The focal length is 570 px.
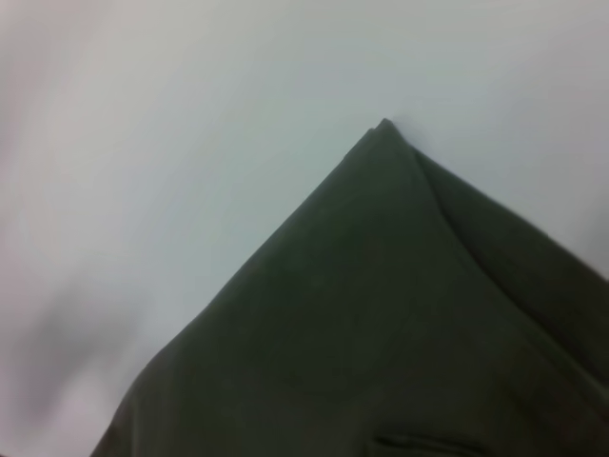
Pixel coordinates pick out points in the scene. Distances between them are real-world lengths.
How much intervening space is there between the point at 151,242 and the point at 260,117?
89 mm

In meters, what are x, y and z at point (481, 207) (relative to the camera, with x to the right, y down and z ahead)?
(0.085, -0.011, 0.287)

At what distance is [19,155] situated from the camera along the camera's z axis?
0.332 meters

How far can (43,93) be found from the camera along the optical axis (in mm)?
336

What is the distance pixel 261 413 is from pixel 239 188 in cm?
11.5

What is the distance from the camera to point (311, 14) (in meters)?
0.318

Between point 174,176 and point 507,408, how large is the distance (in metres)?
0.205

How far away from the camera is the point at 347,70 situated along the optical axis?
309 millimetres

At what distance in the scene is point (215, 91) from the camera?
0.319 m

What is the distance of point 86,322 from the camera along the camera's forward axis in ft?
1.012

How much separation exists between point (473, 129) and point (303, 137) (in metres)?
0.088

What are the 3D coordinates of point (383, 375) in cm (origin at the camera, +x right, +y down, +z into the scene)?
(3.5, 7.1, 28.0)

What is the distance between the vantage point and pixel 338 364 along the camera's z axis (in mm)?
283

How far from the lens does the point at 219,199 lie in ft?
1.013

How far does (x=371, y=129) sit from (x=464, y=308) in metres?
0.103

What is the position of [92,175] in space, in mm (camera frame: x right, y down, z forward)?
(-121, -30, 323)

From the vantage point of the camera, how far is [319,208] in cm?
30.1

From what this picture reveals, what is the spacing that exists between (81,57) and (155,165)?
82 mm
